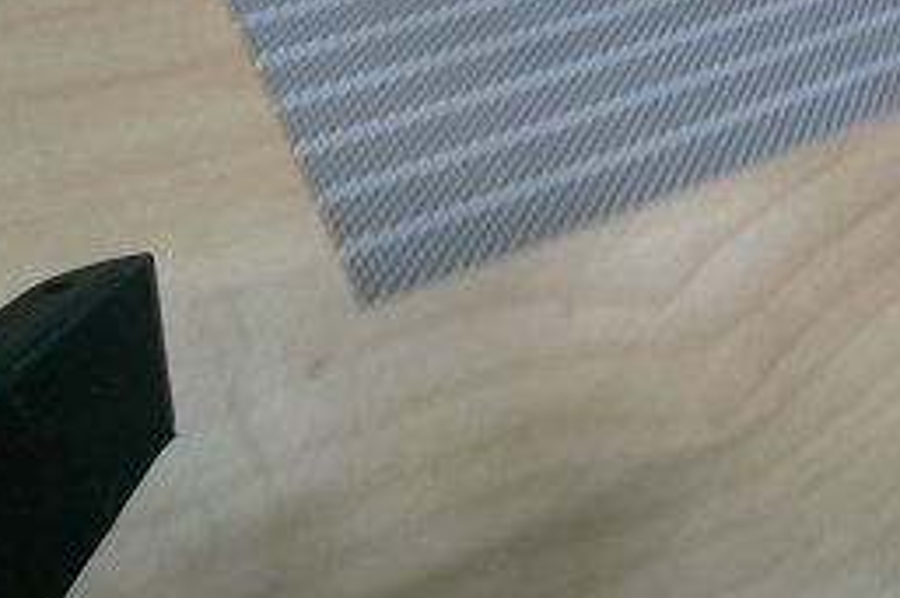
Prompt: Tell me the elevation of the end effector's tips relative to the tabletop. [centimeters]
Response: The tips are 2.8 centimeters up.

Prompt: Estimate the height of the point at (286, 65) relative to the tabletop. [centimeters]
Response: Its height is 0.0 centimeters.

